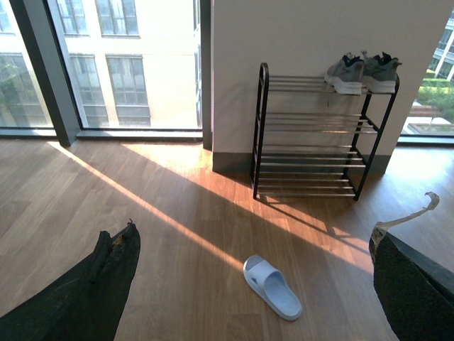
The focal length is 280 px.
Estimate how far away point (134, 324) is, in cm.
75.0
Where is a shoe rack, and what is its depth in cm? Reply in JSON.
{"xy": [344, 174], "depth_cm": 132.1}
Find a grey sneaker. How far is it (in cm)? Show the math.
Position in the image: (344, 74)
Edges: (342, 94), (345, 55)
Size in pixels = √((345 − 342)² + (94 − 55)²) = 39 px
Real size ≈ 12.8 cm
Depth = focal length × real size / size in pixels = 280 × 12.8 / 39 = 91.9 cm
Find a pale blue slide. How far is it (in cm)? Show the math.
Position in the image: (267, 280)
Edges: (247, 260), (299, 314)
Size in pixels = √((299 − 247)² + (314 − 260)²) = 75 px
Real size ≈ 20.8 cm
Depth = focal length × real size / size in pixels = 280 × 20.8 / 75 = 77.7 cm
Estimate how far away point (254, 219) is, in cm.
107.5
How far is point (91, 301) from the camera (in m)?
0.071
